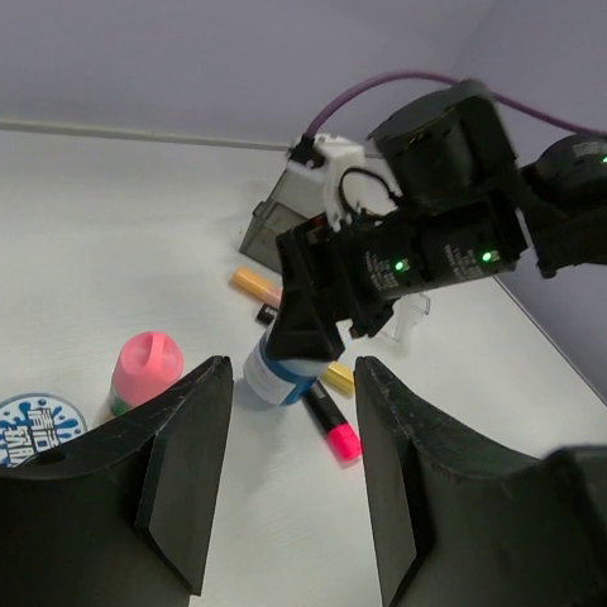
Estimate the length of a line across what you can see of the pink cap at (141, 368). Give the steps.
True size ≈ 4.7 cm
Opposite edges: (114, 387), (176, 345)
Size in pixels = √((176 - 114)² + (387 - 345)²) = 75 px
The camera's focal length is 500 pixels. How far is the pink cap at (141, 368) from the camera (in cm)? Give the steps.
Depth = focal length · true size / size in pixels = 500 · 4.7 / 75 = 31.3 cm
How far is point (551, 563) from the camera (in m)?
0.04
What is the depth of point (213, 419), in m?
0.12
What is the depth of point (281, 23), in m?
0.71
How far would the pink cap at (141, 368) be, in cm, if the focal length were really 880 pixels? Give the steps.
Depth = focal length · true size / size in pixels = 880 · 4.7 / 75 = 55.1 cm
